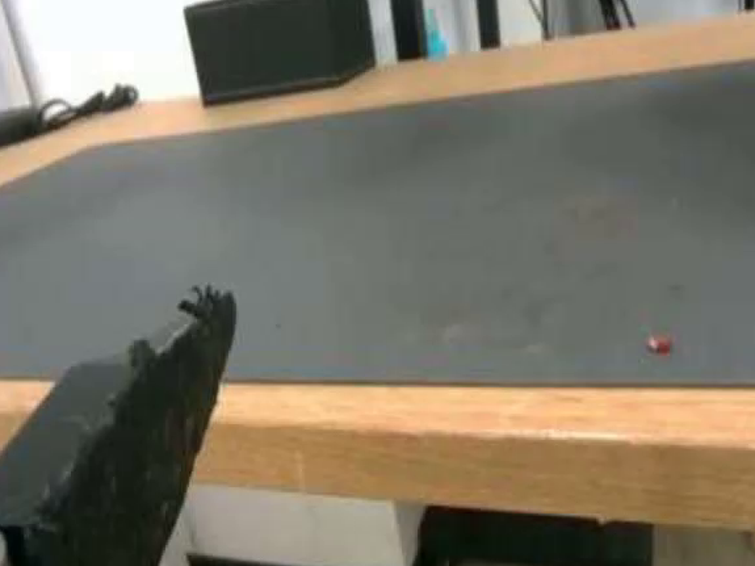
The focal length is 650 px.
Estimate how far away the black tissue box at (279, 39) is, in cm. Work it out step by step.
True size ≈ 23.3 cm
Edges: (193, 57), (370, 22)
Size in the image = √((370 − 193)² + (57 − 22)²) = 180 px
Distance from the camera = focal length × true size / size in the image = 650 × 23.3 / 180 = 84.1 cm
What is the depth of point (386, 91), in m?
0.719
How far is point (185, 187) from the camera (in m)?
0.532
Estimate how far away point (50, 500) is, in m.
0.075
